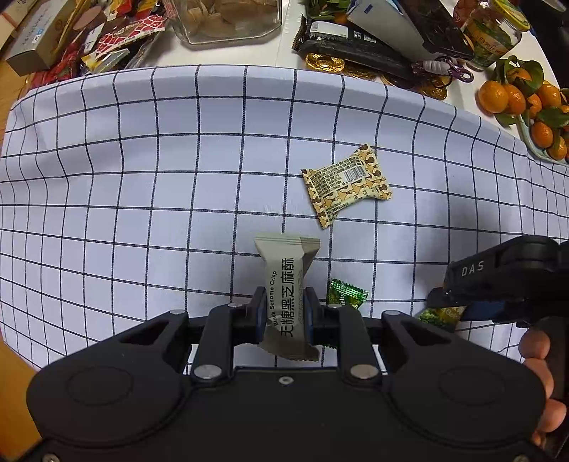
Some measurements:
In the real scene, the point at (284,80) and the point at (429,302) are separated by 22.6 cm, point to point.
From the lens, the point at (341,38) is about 21.0 cm away.
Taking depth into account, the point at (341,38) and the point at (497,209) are 25.0 cm apart.
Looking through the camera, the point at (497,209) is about 23.2 cm away.
